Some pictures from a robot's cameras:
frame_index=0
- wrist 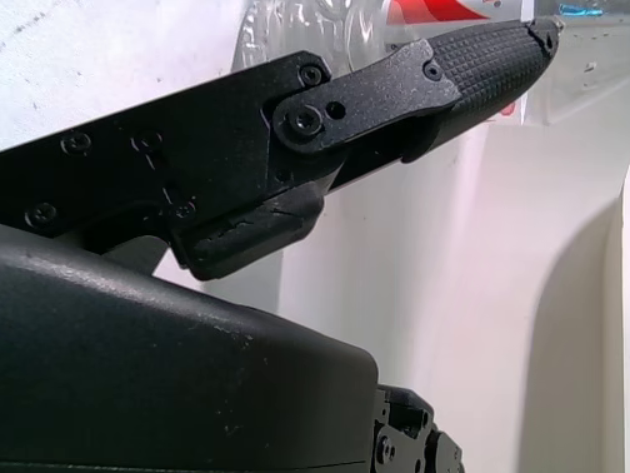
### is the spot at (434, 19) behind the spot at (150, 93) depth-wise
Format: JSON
{"answer": true}

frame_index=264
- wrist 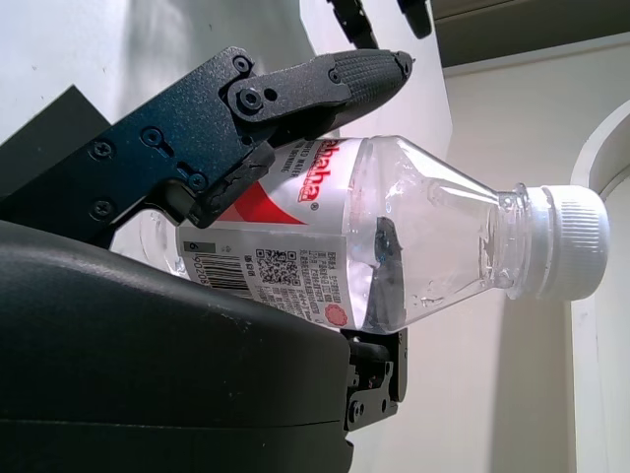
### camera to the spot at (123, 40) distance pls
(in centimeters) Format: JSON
{"answer_cm": 21.4}

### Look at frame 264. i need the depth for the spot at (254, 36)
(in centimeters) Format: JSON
{"answer_cm": 31.1}

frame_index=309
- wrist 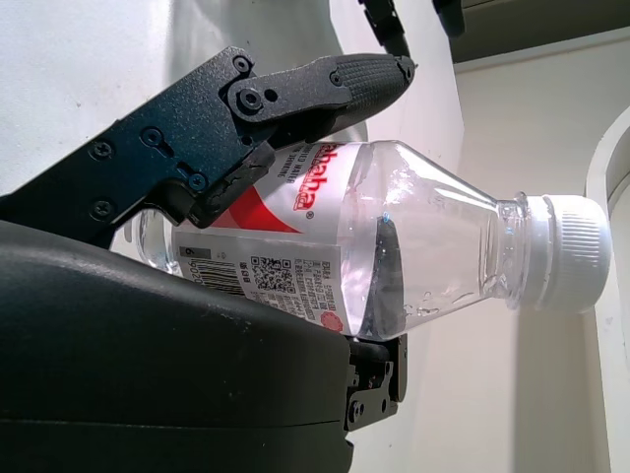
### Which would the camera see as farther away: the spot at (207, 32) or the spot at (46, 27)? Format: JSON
{"answer": "spot at (207, 32)"}

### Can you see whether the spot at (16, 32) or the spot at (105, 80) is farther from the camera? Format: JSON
{"answer": "spot at (105, 80)"}

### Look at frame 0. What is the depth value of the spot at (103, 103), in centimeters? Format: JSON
{"answer_cm": 14.0}

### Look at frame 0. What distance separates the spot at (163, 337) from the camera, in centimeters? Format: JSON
{"answer_cm": 5.8}

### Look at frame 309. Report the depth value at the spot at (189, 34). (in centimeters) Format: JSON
{"answer_cm": 20.5}

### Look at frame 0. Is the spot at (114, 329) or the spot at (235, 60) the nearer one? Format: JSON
{"answer": "spot at (114, 329)"}

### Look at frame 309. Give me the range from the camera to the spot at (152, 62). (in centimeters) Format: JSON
{"answer_cm": 18.6}

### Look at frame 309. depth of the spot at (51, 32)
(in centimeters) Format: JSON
{"answer_cm": 14.6}

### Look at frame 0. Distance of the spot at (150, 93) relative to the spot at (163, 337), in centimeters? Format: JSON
{"answer_cm": 11.7}

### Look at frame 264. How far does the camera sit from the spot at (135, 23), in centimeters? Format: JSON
{"answer_cm": 22.0}

